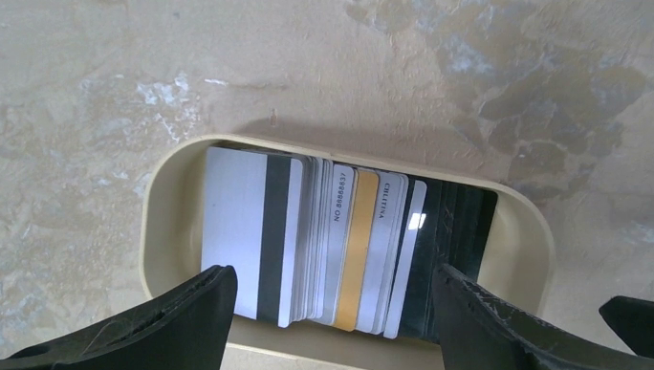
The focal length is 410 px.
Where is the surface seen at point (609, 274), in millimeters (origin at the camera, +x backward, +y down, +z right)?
(-212, 49, 156)

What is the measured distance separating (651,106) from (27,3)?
0.331 meters

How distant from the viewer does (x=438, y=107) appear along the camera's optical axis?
8.38 inches

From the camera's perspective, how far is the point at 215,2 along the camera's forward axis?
0.724 feet

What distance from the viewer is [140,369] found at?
82 millimetres

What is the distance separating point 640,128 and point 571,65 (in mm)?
49

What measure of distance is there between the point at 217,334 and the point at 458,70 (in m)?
0.167

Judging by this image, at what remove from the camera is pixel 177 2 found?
0.732 ft

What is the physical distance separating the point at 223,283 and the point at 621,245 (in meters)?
0.207

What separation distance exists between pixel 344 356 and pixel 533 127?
5.95 inches

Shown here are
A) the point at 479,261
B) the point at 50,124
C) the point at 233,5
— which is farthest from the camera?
the point at 50,124

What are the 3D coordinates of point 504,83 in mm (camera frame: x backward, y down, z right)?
(-207, -52, 91)

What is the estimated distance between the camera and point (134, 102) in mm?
234

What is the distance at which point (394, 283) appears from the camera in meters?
0.207

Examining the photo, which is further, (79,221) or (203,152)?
(79,221)

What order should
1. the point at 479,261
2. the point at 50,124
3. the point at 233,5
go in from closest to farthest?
the point at 479,261 < the point at 233,5 < the point at 50,124

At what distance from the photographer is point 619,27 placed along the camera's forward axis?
0.196 meters

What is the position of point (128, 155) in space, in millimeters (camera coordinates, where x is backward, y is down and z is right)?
(-238, -16, -111)

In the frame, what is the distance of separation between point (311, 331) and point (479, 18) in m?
0.182

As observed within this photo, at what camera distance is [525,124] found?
8.19 inches

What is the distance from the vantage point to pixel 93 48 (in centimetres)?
23.2

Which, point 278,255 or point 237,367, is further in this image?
point 237,367

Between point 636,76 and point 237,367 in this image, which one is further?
point 237,367
